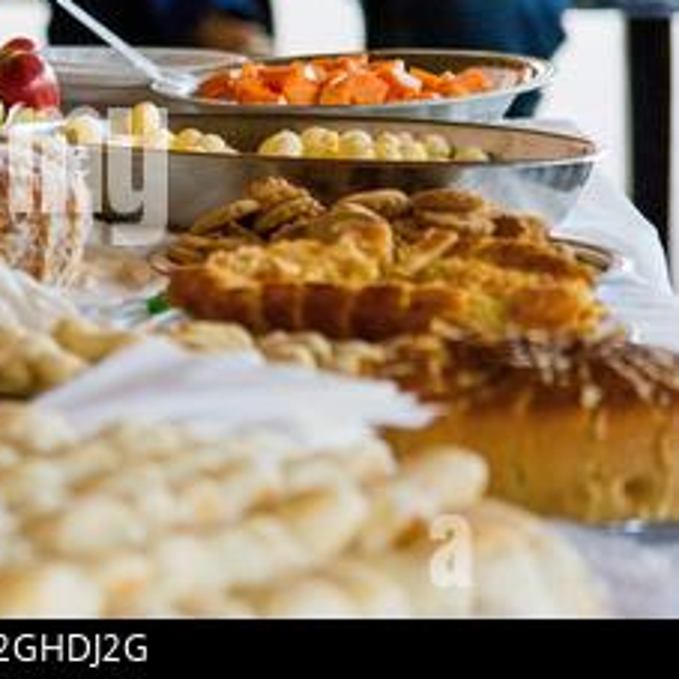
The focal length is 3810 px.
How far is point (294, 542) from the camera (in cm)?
173.5
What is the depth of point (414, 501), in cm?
177.6
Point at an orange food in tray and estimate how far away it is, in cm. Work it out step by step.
Location: (339, 82)
Opposite edges: (198, 88), (492, 82)
Span in pixels = √((492 − 198)² + (88 − 82)²) = 294 px
True span ≈ 21.5 cm
Distance from the camera = focal length × true span / span in pixels = 3810 × 21.5 / 294 = 278.6 cm
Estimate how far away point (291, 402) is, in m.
1.901
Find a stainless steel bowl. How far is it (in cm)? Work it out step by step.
Location: (225, 174)
Opposite edges: (94, 174), (596, 157)
Span in pixels = √((596 − 94)² + (174 − 157)²) = 502 px
True span ≈ 32.6 cm
Distance from the camera = focal length × true span / span in pixels = 3810 × 32.6 / 502 = 247.4 cm
